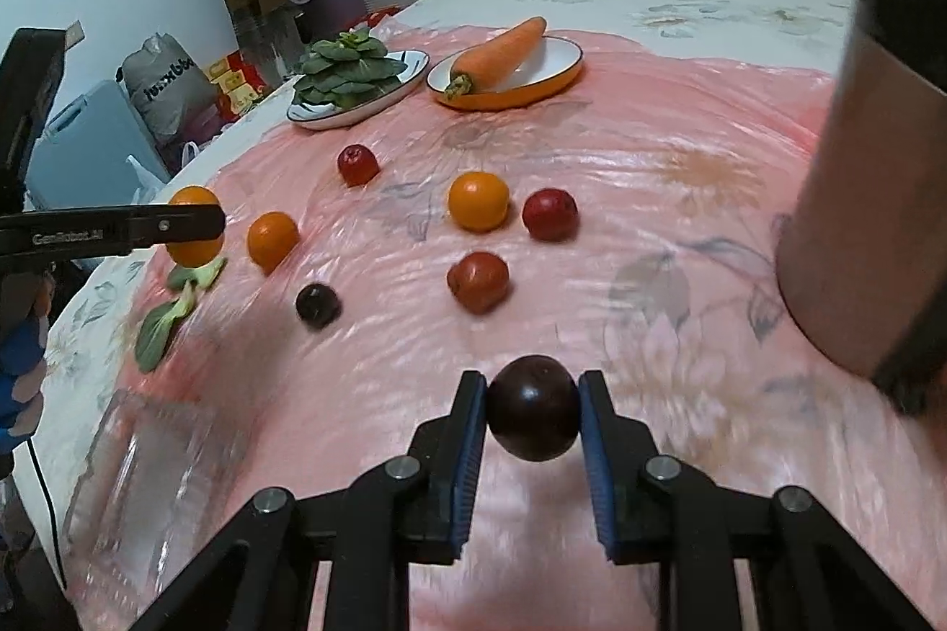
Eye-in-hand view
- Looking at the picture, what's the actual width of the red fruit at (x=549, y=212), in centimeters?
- Around 3.4 cm, I'd say.
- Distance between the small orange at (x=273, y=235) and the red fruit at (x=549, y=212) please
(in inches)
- About 7.9 in apart.
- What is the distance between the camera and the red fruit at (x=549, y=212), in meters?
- 0.261 m or so.
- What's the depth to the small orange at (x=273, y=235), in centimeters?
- Roughly 28.5 cm.
